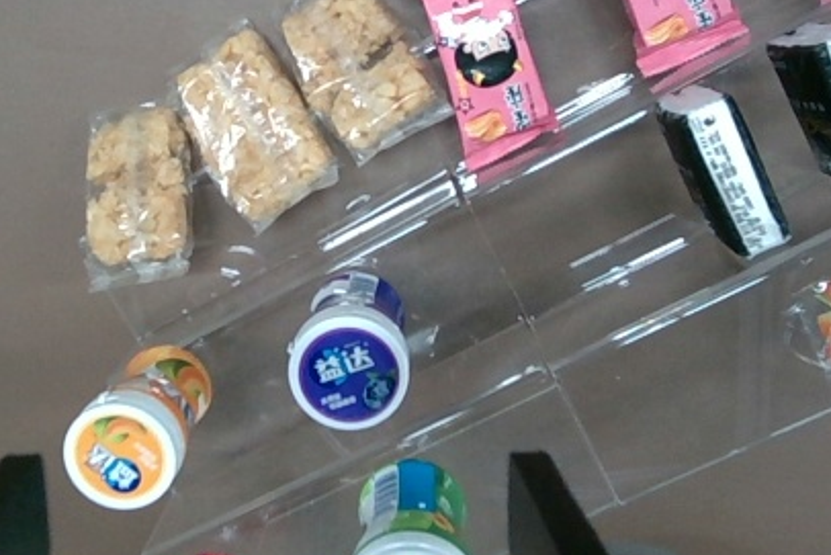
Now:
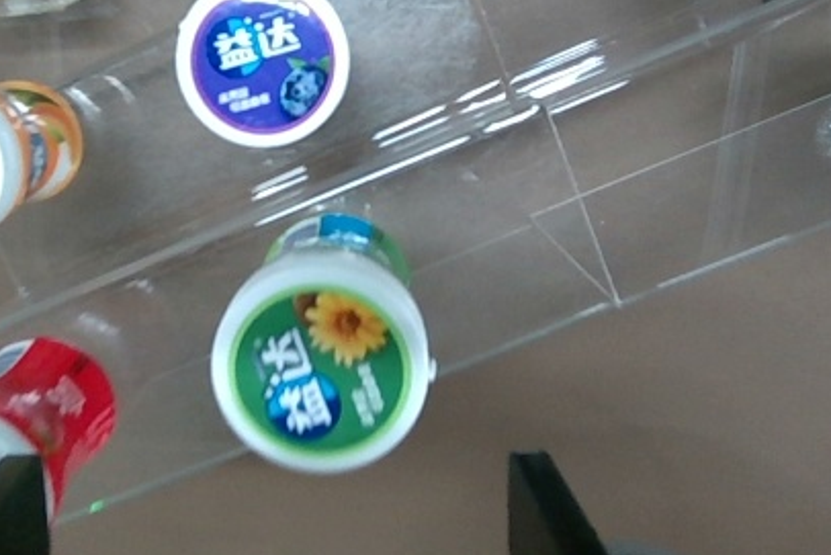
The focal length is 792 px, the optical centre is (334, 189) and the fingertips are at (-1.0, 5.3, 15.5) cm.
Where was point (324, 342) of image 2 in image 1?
out of view
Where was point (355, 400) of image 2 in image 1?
out of view
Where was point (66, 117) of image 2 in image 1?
[200, 373]
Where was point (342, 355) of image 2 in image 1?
out of view
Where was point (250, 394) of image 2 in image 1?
out of view
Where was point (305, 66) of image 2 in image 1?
[379, 376]
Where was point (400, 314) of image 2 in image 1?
out of view
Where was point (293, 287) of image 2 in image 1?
out of view
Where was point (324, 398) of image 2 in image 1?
out of view
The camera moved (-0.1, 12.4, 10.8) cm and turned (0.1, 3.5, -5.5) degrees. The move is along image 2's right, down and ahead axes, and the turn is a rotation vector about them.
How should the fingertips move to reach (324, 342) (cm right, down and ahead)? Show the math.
Match in image 1: out of view, so can't triangulate
Depth: about 19.5 cm
Right of the camera = (x - centre x) * depth / focal length = (324 - 334) * 19.5 / 792 = -0.2 cm
Down from the camera = (y - centre y) * depth / focal length = (342 - 189) * 19.5 / 792 = 3.8 cm
Offset = (right, down, depth) - fingertips = (-0.2, 3.8, 19.5) - (-1.0, 5.3, 15.5) = (0.8, -1.5, 4.0) cm
Between the fingers? no
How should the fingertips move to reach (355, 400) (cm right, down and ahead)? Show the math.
Match in image 1: out of view, so can't triangulate
Depth: about 19.7 cm
Right of the camera = (x - centre x) * depth / focal length = (355 - 334) * 19.7 / 792 = 0.5 cm
Down from the camera = (y - centre y) * depth / focal length = (400 - 189) * 19.7 / 792 = 5.2 cm
Offset = (right, down, depth) - fingertips = (0.5, 5.2, 19.7) - (-1.0, 5.3, 15.5) = (1.5, -0.1, 4.2) cm
Between the fingers? no
